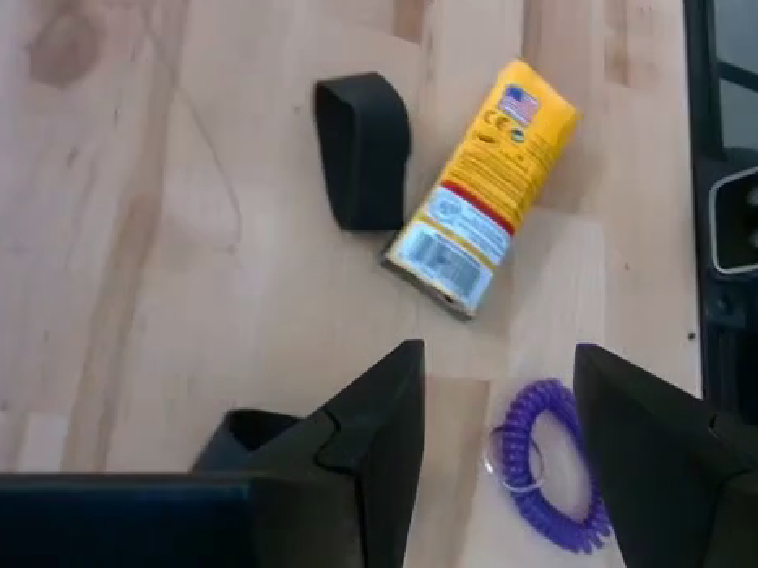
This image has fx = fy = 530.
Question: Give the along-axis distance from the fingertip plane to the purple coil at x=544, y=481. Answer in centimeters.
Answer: 5.6

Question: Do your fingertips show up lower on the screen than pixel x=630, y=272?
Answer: yes

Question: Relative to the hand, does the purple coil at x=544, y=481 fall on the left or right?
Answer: right

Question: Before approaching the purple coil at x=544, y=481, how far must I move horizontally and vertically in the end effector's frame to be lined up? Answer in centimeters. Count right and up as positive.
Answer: (2.4, -7.7)

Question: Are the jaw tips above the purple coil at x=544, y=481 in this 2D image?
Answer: yes

